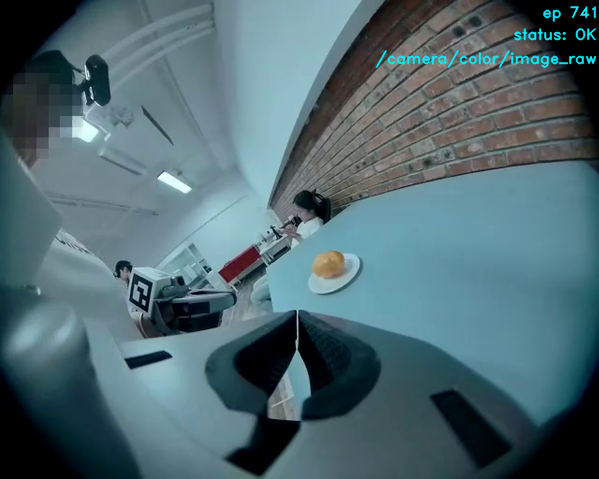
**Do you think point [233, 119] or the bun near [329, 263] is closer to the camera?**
The bun near [329, 263]

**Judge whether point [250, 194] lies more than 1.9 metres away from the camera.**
Yes

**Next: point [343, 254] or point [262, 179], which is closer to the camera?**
Point [343, 254]

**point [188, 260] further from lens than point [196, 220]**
Yes

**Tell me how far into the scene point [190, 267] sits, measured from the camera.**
Roughly 4.62 metres

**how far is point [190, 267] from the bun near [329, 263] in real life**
Roughly 6.08 metres

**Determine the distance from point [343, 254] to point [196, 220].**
Roughly 4.57 metres

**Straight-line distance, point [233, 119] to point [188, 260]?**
Roughly 5.13 metres

